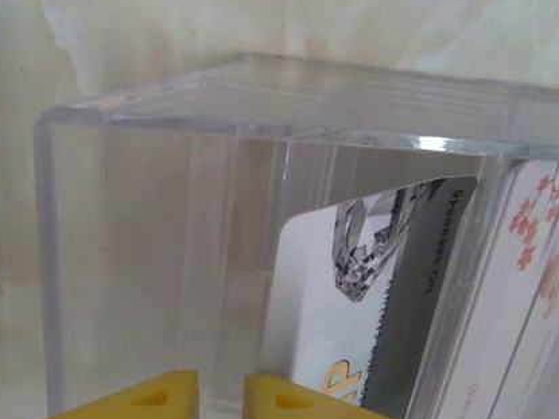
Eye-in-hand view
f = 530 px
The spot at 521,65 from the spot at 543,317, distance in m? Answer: 0.057
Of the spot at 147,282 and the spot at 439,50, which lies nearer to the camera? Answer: spot at 439,50
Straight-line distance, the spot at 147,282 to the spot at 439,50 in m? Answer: 0.098
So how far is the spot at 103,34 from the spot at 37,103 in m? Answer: 0.026
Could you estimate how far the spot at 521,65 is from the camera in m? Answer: 0.126
